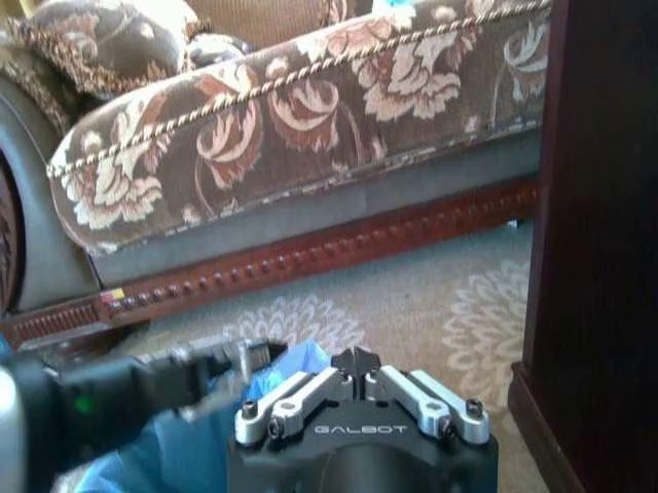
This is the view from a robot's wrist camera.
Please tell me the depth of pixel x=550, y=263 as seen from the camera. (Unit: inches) Approximately 17.7 in.
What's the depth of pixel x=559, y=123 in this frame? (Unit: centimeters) I'd estimate 38.4 cm.
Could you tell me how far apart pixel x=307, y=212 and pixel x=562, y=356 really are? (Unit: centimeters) Just about 53.4 cm.
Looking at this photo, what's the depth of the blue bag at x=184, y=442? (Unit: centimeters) Approximately 37.8 cm.
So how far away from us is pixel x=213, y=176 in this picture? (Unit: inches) Looks like 26.1 in.
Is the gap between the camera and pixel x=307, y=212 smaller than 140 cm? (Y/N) Y
